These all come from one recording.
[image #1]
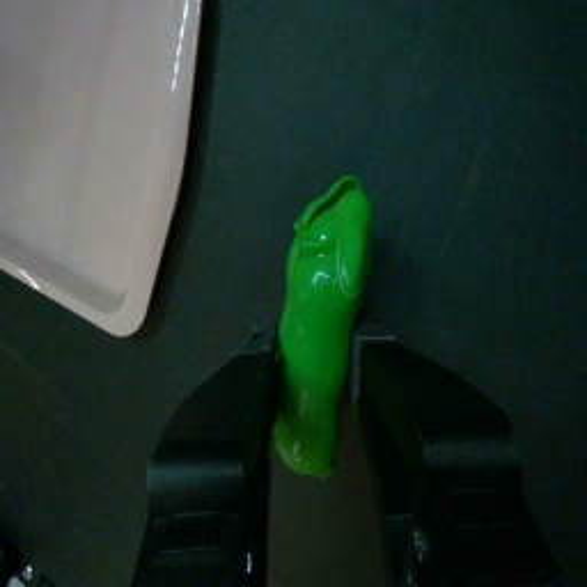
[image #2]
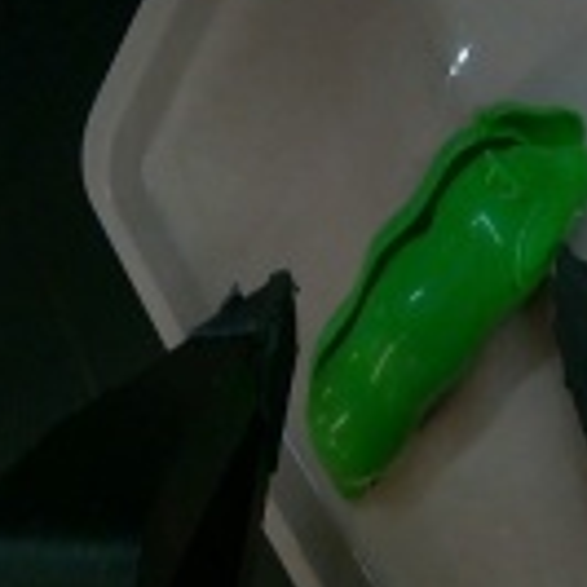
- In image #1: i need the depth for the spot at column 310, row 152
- Around 147 millimeters
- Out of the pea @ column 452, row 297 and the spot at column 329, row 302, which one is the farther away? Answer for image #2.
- The spot at column 329, row 302
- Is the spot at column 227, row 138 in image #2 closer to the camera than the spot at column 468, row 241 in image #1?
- No
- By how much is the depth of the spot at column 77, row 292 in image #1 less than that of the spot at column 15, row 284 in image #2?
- 57 millimeters
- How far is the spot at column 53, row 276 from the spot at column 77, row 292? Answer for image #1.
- Around 17 millimeters
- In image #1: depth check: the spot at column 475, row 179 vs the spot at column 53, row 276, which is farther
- The spot at column 53, row 276
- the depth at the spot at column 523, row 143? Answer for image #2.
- Around 142 millimeters
